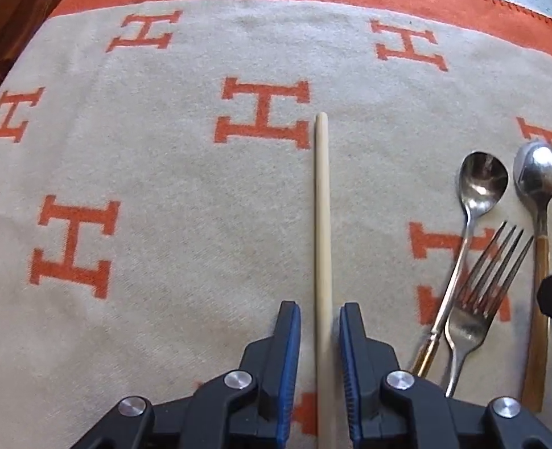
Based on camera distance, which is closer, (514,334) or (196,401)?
(196,401)

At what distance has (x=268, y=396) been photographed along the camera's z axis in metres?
0.076

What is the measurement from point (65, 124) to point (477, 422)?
0.726 ft

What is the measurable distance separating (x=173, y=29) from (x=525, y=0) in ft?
1.161

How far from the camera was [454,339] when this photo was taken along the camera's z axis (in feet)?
0.401

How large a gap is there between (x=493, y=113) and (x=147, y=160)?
19.1 cm

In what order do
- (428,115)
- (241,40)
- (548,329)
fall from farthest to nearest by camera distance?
(241,40) > (428,115) > (548,329)

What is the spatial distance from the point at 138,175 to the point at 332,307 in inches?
4.08

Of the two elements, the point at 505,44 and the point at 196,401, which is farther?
the point at 505,44

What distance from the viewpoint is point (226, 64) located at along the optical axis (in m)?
0.180

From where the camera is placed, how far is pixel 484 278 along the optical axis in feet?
0.433

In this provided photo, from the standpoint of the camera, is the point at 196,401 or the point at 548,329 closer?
the point at 196,401

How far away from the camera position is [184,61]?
0.182m

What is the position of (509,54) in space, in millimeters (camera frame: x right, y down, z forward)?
(168, -126, 194)

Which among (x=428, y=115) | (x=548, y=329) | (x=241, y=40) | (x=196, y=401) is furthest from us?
(x=241, y=40)

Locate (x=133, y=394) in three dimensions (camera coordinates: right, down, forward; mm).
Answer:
(-57, 65, 117)

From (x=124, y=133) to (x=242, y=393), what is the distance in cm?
14.0

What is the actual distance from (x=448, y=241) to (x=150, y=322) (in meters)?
0.129

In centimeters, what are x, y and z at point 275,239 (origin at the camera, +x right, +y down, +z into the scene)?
(0.0, 0.6, 14.1)

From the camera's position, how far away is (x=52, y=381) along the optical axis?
11.7 cm

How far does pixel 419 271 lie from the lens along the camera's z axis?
0.134 meters

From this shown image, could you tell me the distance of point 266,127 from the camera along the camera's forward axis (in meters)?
0.162

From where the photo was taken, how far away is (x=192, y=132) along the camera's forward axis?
0.532 feet
